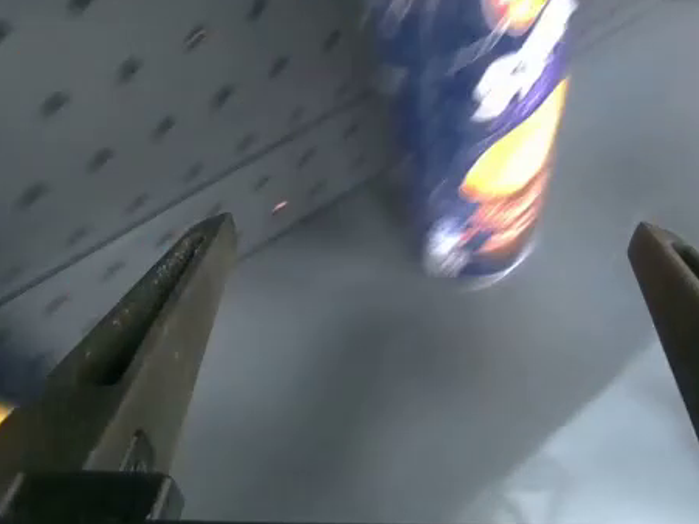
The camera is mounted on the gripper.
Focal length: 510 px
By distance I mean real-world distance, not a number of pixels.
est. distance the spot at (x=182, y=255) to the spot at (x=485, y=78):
3.8 inches.
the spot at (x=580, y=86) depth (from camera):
12.4 inches.
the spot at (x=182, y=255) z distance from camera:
4.3 inches.
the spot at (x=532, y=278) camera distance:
9.3 inches.
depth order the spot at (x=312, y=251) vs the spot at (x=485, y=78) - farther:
The spot at (x=312, y=251).
